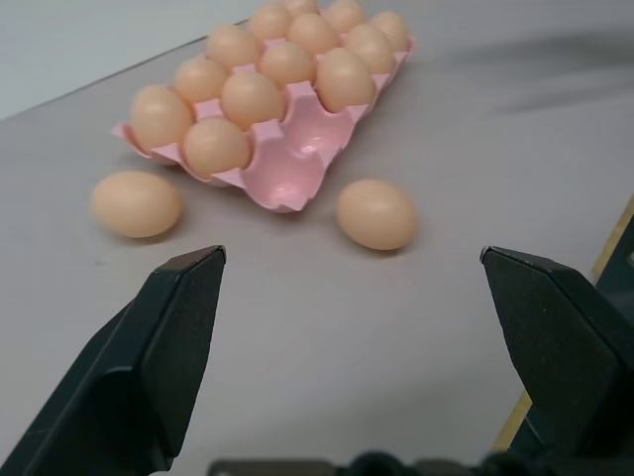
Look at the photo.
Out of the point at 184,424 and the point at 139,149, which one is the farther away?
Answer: The point at 139,149.
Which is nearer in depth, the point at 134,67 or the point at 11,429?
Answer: The point at 11,429.
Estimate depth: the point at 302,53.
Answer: 27.4 cm.
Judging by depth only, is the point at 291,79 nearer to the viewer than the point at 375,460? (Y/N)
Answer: N.
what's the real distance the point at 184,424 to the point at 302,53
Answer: 26.2 cm.
